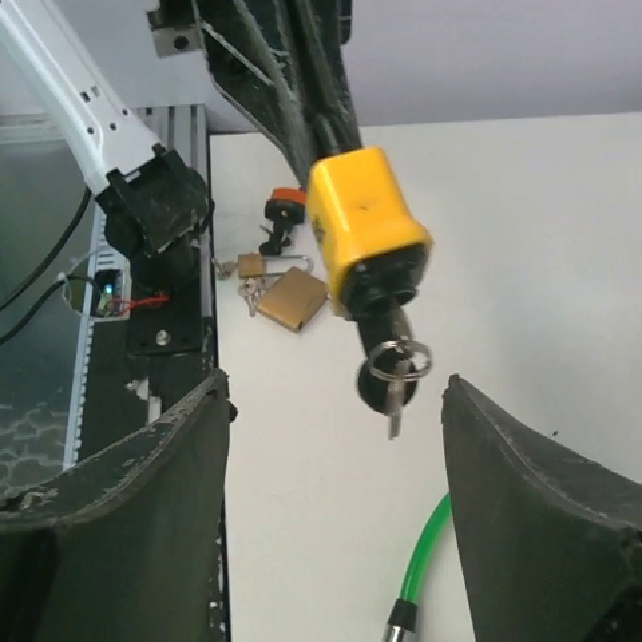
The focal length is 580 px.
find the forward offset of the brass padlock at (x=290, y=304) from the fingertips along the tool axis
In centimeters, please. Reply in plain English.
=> Projected onto the approach axis, the distance from the fingertips to the brass padlock at (x=290, y=304) comes to 29.9 cm.
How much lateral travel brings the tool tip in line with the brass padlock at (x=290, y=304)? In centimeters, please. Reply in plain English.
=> The lateral shift required before the jaws line up with the brass padlock at (x=290, y=304) is 5.2 cm to the left.
